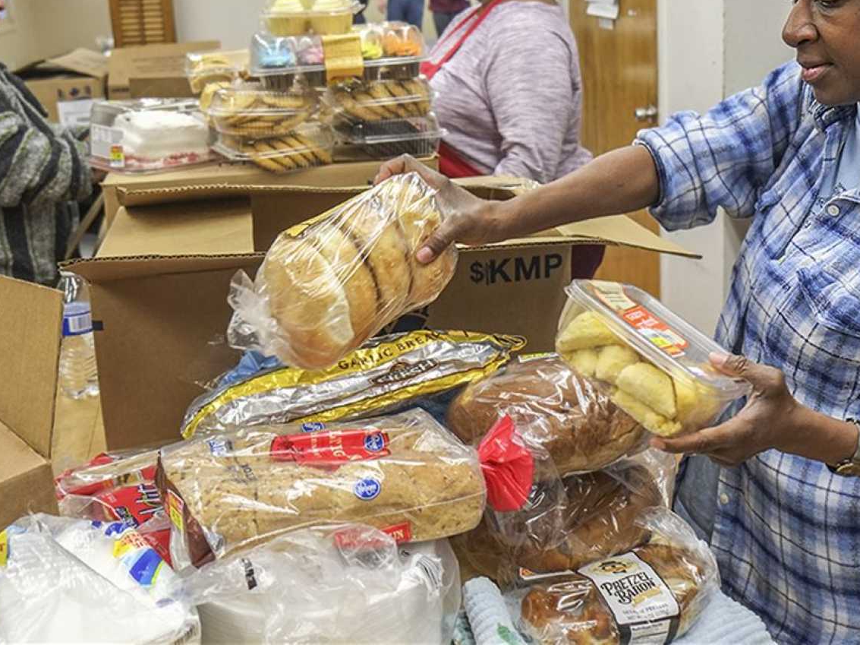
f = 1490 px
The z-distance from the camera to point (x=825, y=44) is 1.59 m.
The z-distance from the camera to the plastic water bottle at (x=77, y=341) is 2.28 m.
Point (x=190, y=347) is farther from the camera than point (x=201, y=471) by 0.32 m.
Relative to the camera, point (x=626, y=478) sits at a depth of 1.59 m.
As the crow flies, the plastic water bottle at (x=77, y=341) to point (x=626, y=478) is 1.03 m.
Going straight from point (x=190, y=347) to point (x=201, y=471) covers 0.34 m.
